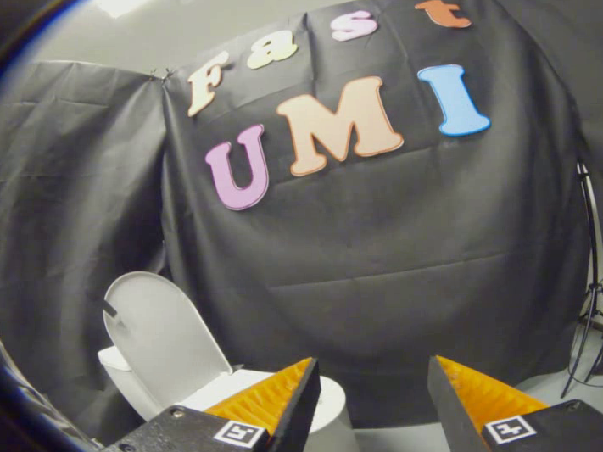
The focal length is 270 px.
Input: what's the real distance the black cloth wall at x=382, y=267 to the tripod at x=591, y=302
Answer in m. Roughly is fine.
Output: 0.81 m
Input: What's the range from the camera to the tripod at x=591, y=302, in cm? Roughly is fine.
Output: 50 cm
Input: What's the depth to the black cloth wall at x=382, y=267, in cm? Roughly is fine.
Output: 74 cm
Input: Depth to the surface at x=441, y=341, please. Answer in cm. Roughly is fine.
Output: 66 cm
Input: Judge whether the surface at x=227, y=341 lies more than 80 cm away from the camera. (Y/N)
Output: Y
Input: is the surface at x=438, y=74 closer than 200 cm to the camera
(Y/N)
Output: Y
